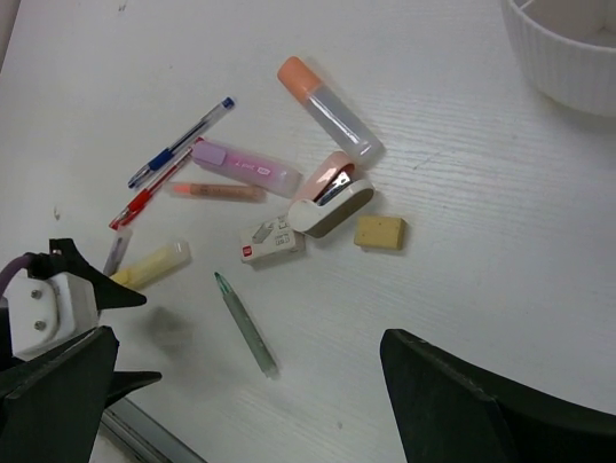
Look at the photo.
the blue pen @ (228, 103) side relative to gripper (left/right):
left
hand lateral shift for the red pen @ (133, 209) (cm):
left: 12
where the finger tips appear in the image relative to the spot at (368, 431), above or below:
above
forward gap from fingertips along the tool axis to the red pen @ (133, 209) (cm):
29
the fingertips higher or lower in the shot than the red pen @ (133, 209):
lower
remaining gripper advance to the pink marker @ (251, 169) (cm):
24
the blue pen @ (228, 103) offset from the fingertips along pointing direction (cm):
32
